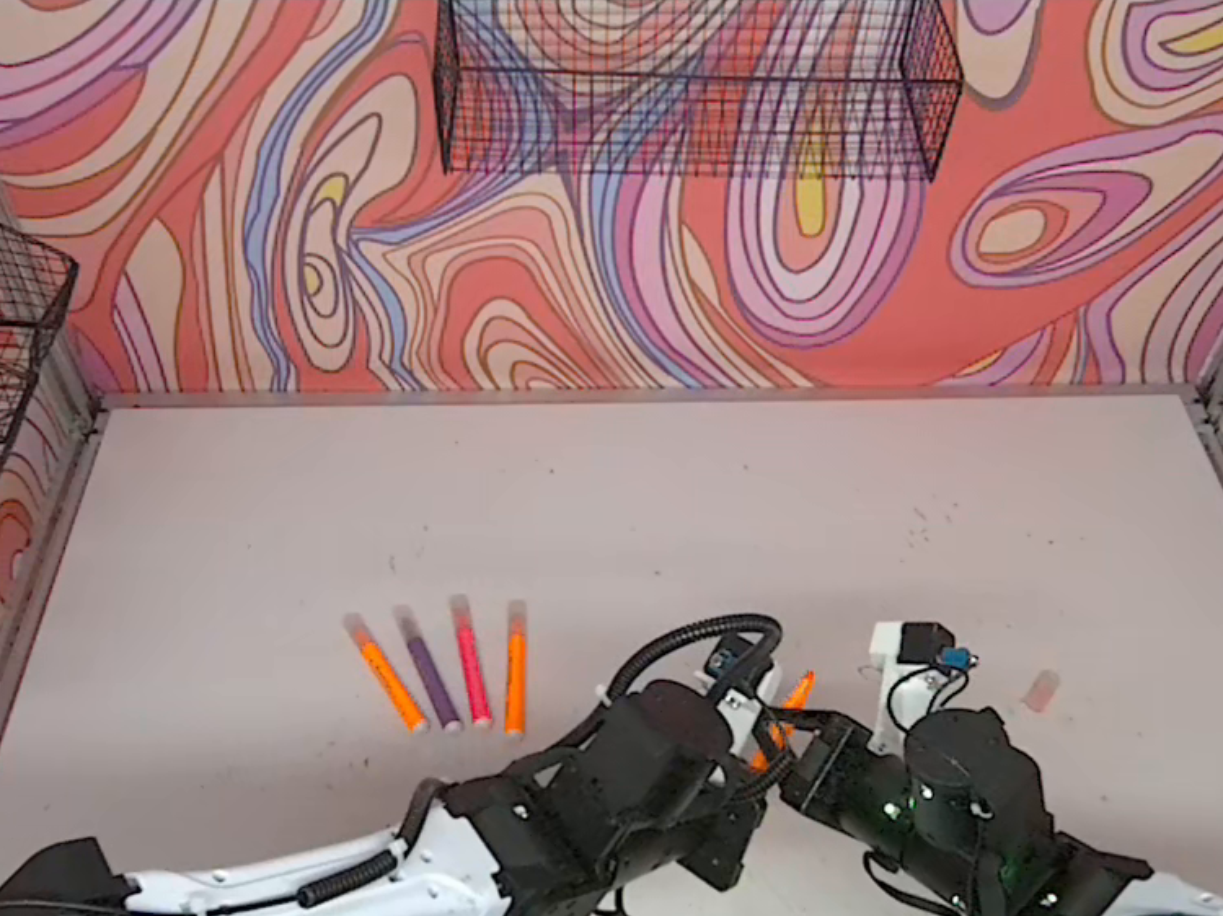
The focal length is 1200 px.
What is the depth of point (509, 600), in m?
1.070
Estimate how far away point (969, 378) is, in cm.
127.9
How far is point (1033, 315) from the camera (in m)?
1.222
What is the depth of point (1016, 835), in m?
0.641
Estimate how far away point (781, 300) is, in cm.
120.6
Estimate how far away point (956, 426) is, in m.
1.258
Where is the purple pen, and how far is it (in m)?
(405, 621), 1.055 m
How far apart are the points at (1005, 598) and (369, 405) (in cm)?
66.6
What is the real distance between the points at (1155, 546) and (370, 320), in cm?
79.2
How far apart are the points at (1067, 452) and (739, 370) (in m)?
0.354
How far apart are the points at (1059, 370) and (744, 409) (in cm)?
34.1
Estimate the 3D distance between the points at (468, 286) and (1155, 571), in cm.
70.4
